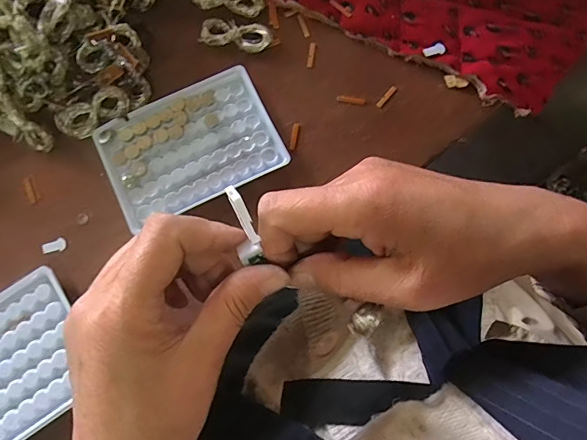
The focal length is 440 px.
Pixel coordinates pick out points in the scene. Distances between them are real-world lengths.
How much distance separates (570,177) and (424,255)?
917mm

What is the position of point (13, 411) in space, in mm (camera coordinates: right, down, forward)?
(-191, 131, 298)

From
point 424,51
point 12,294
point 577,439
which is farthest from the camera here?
point 424,51

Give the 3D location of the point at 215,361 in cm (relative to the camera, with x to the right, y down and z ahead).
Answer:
(-3.6, 6.6, 20.2)

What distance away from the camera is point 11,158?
345 mm

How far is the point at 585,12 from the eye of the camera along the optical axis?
347mm

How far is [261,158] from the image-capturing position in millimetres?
335

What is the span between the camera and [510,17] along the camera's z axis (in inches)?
13.84

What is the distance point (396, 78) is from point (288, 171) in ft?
0.379

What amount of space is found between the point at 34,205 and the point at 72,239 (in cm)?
4.3

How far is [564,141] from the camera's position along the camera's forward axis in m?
0.619

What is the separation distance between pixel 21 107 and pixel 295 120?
208 mm

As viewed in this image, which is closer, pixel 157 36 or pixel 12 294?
pixel 12 294

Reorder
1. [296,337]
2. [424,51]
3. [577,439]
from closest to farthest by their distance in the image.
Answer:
[577,439] < [424,51] < [296,337]

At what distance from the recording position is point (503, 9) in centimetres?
35.4

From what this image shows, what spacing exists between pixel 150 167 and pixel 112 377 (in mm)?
189

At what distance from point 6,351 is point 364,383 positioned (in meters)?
0.254

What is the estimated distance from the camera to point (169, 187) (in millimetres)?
332

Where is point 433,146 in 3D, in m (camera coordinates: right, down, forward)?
(0.109, -0.057, 0.340)

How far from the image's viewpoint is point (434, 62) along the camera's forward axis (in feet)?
1.135

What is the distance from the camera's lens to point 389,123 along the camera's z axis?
343mm

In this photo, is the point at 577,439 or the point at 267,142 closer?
the point at 577,439

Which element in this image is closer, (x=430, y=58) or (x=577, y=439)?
(x=577, y=439)
